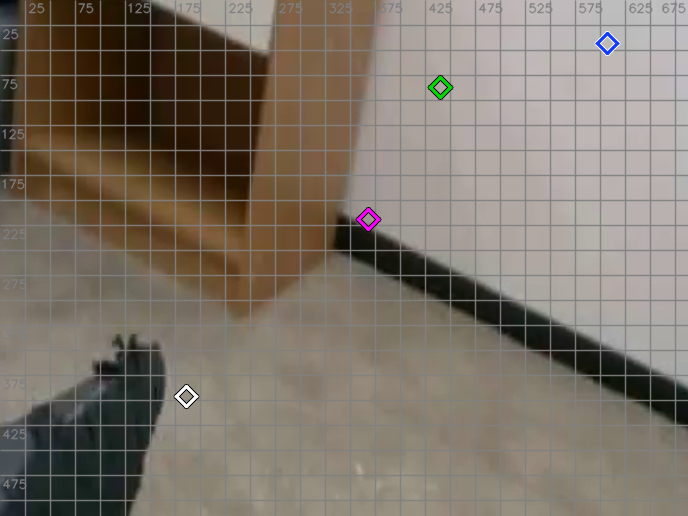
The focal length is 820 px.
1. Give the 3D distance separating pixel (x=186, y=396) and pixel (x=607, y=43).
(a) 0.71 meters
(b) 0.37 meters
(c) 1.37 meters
(a) 0.71 meters
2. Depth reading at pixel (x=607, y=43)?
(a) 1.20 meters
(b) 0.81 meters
(a) 1.20 meters
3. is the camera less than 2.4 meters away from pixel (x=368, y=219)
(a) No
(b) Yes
(b) Yes
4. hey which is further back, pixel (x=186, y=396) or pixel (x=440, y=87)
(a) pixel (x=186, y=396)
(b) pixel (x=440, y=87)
(b) pixel (x=440, y=87)
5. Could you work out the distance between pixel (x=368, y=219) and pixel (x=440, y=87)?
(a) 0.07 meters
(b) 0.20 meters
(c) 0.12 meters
(b) 0.20 meters
